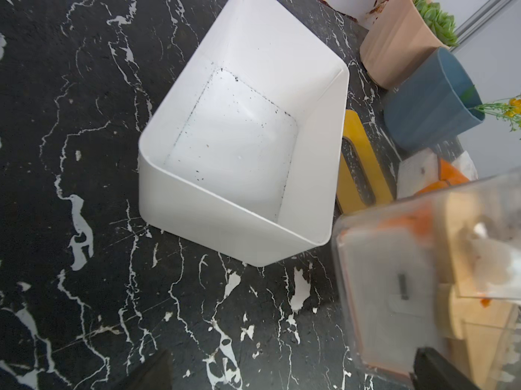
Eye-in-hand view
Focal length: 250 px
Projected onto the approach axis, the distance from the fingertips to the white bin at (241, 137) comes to 23 cm.
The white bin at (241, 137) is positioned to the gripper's left.
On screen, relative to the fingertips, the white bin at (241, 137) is higher.
